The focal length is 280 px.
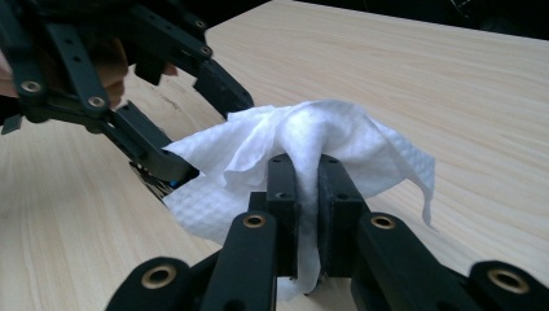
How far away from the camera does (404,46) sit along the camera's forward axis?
35.2cm

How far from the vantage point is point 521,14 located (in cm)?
132.9

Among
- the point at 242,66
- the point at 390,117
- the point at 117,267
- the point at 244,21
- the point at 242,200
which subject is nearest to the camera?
the point at 242,200

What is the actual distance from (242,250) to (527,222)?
202 millimetres

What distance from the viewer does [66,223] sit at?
0.242m

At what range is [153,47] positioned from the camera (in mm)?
163

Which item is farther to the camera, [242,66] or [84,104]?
[242,66]

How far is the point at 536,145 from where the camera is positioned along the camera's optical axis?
21.2 cm

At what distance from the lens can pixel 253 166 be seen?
97mm

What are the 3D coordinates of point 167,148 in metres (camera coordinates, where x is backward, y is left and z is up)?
(-0.108, 0.041, 0.003)

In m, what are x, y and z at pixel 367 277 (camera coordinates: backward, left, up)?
(-0.066, -0.022, -0.029)

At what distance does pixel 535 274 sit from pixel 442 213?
2.07 inches

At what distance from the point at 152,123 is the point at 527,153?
258 millimetres

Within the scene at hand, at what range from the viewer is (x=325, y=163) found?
9.3 cm

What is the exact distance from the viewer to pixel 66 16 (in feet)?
0.437

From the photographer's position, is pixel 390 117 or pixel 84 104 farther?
pixel 390 117

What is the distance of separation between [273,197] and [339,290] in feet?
0.402

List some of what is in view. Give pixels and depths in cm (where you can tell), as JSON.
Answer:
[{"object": "white wipe", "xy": [304, 139], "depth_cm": 9.4}, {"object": "dark strip", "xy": [153, 182]}]
